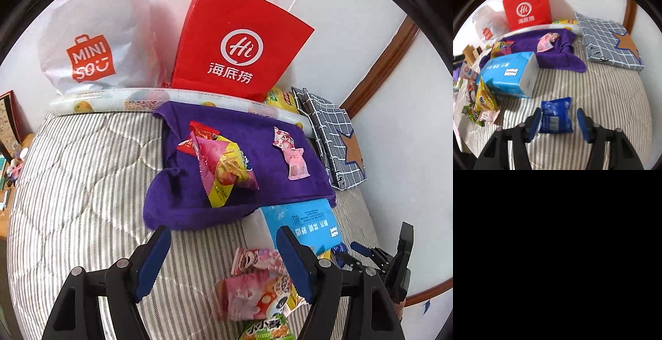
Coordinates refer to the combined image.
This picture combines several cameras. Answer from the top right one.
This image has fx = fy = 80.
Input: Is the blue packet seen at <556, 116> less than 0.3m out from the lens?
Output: Yes.
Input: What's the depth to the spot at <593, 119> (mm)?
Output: 131mm.
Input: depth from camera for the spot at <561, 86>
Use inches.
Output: 6.6in.
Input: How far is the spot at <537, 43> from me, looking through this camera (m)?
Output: 0.252m.
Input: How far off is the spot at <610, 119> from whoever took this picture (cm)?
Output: 12.7cm.
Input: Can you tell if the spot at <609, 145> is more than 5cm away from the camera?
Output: Yes.
